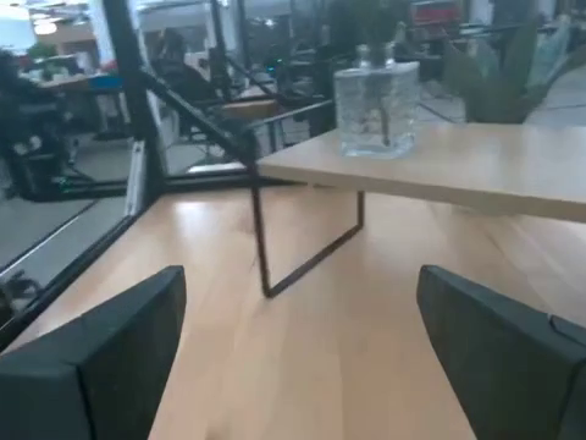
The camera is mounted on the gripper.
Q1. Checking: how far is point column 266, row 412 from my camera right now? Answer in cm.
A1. 28.9cm.

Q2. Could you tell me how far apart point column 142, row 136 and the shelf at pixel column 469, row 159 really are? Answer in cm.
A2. 58.8cm.

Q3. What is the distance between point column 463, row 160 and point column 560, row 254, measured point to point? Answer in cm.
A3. 23.5cm.

